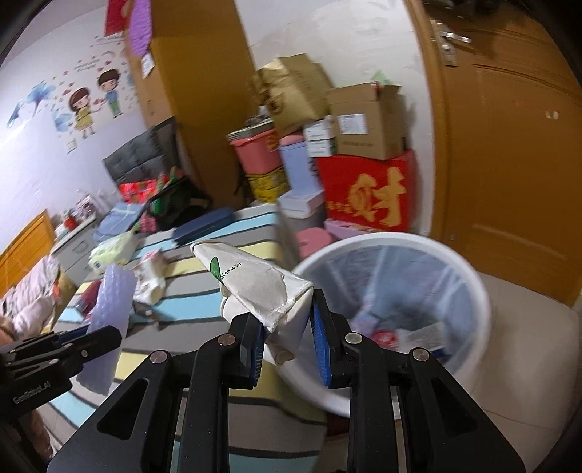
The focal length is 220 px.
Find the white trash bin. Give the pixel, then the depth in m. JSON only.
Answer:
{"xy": [469, 287], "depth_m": 0.186}

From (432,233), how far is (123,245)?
1121mm

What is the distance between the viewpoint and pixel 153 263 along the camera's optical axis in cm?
33.1

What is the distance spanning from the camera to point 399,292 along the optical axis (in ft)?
1.019

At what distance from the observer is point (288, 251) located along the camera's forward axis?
0.439m

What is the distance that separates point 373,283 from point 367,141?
0.560 metres

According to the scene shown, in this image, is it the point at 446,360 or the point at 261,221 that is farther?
the point at 261,221

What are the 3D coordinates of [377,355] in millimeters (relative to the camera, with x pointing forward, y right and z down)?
(65, 32, 39)

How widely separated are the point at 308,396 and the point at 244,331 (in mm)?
119

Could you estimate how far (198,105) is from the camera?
910 mm

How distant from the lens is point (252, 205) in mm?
1270

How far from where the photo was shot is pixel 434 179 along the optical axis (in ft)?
2.317

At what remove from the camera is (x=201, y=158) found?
1025 mm

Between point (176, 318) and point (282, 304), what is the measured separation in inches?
9.46

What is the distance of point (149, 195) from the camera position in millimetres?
882

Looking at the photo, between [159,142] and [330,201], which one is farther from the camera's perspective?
[330,201]

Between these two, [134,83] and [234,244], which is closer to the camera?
[234,244]

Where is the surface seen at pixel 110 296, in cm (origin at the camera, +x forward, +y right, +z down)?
(13.8, -14.3, 4.4)

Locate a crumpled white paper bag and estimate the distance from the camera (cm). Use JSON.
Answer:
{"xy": [254, 287], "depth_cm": 10.5}
